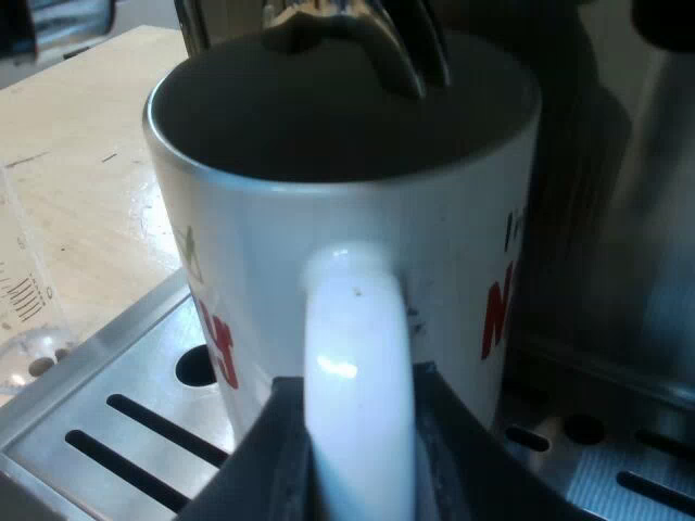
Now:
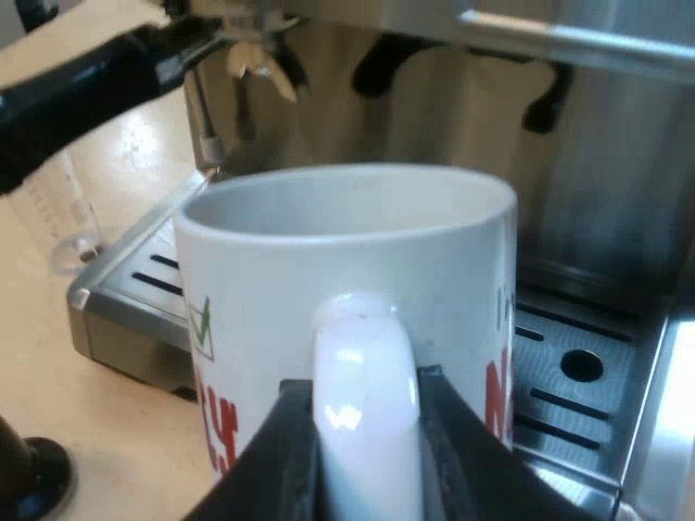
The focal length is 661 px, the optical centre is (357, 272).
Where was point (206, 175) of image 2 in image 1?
hidden
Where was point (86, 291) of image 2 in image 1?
out of view
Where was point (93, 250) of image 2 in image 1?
[52, 357]
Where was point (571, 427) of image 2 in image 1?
out of view
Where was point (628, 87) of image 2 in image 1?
out of view
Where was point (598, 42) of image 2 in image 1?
out of view
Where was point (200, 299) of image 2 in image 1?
moved
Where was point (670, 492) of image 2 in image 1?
out of view
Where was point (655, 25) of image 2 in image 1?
out of view
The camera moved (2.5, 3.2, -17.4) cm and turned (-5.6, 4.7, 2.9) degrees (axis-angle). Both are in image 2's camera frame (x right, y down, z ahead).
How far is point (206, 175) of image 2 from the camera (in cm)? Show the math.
Match in image 1: hidden, so can't triangulate
Estimated depth ~ 43.8 cm
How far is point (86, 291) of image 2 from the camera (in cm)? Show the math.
Match in image 1: out of view, so can't triangulate
Estimated depth ~ 36.4 cm
